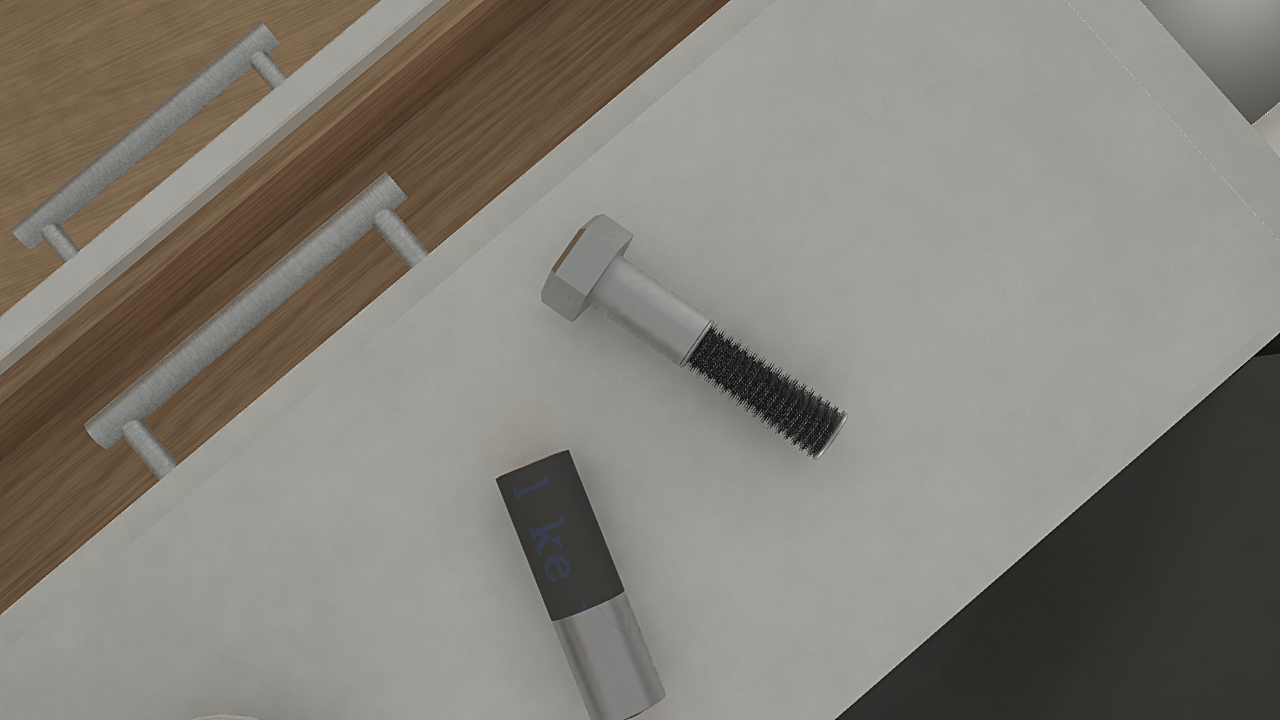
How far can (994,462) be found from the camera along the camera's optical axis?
0.399 meters

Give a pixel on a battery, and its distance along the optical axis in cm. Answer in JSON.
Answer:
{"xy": [581, 588], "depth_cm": 37.7}

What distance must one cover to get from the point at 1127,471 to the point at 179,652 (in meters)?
0.628

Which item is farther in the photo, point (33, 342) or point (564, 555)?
point (33, 342)

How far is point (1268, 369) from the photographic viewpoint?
872 mm

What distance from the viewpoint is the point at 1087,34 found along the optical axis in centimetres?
40.6

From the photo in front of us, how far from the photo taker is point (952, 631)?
863 millimetres

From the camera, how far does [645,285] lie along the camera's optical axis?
1.258ft

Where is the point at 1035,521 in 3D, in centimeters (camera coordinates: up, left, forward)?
(-4.4, -10.8, 39.8)

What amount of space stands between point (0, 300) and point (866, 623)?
154.4cm

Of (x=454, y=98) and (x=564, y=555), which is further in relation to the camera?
(x=454, y=98)

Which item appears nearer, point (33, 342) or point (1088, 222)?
point (1088, 222)

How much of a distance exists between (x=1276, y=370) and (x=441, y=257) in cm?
62.9

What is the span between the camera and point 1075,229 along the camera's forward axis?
0.403 metres

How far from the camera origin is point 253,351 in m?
0.581

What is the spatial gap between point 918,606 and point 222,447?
200mm

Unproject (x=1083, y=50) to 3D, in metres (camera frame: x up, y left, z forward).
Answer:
(0.086, -0.123, 0.406)

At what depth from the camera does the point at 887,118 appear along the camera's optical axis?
0.405 m
